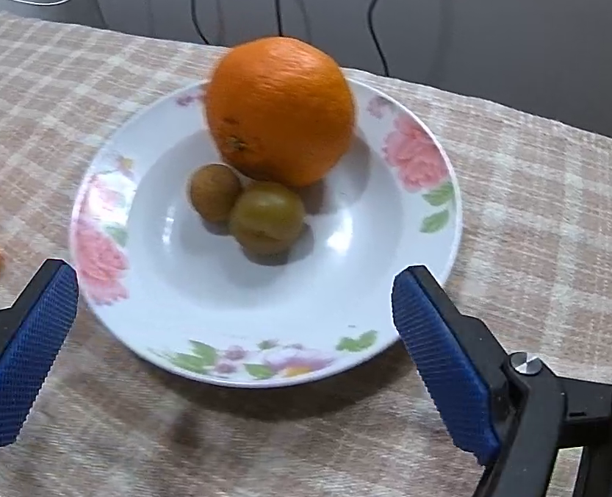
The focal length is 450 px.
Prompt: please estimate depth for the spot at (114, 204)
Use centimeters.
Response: 20.8 cm or so.

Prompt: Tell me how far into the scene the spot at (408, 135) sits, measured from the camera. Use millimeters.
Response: About 221 mm.

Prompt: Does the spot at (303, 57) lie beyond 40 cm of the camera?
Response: no

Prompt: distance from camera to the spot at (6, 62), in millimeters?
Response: Roughly 326 mm from the viewpoint.

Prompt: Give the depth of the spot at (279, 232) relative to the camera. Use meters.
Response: 0.196 m from the camera.

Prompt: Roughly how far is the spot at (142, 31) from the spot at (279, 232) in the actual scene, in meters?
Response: About 0.527 m.

